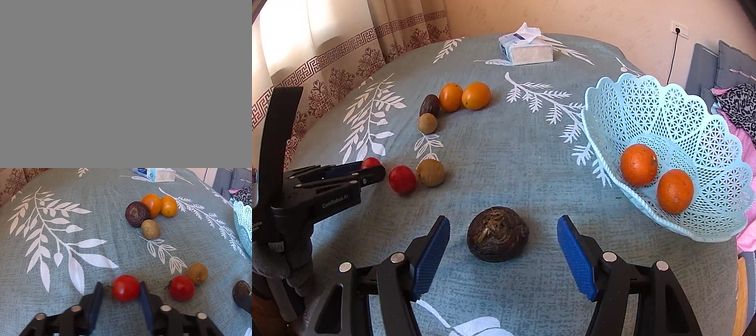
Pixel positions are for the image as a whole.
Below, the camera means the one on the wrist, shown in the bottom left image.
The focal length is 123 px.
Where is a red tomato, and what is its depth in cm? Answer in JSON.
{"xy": [125, 288], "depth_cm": 10.7}
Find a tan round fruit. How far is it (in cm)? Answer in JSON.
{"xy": [197, 274], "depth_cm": 11.7}
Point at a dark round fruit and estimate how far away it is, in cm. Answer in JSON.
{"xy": [137, 214], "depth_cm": 17.3}
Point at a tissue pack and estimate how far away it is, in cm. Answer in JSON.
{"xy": [153, 170], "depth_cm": 28.3}
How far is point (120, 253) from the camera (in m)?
0.155
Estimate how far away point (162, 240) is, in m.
0.172
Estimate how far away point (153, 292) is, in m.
0.124
